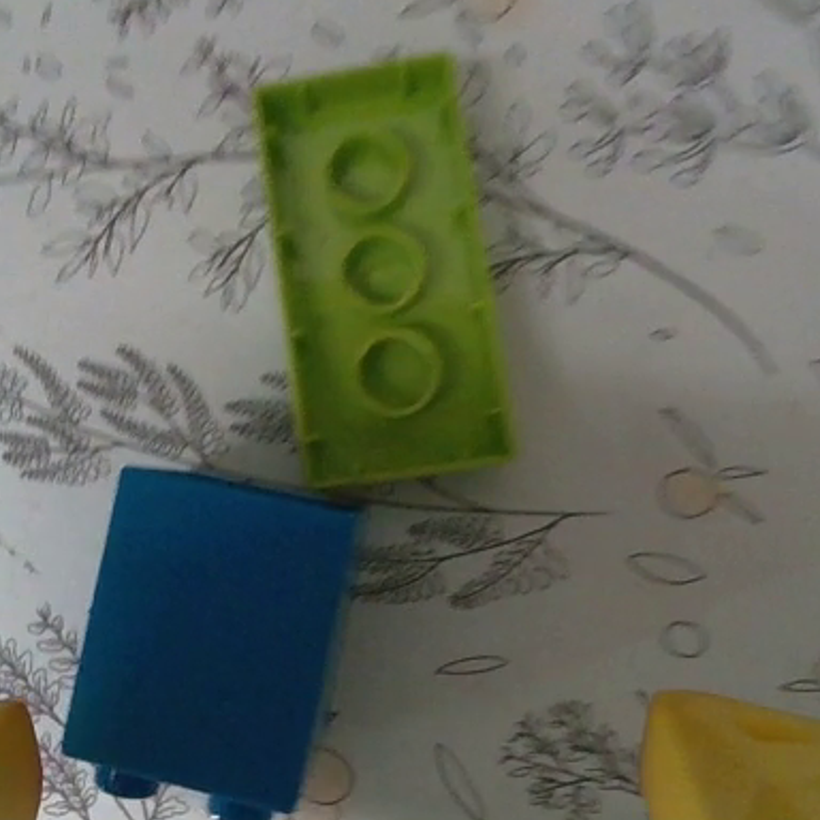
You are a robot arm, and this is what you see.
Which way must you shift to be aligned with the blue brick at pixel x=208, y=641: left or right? left
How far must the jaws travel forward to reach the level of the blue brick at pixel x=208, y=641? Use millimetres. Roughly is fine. approx. 15 mm
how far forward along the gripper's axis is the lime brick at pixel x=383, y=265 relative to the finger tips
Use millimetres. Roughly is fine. approx. 57 mm
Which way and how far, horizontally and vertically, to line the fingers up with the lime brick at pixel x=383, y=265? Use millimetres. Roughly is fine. right by 7 mm / up by 40 mm
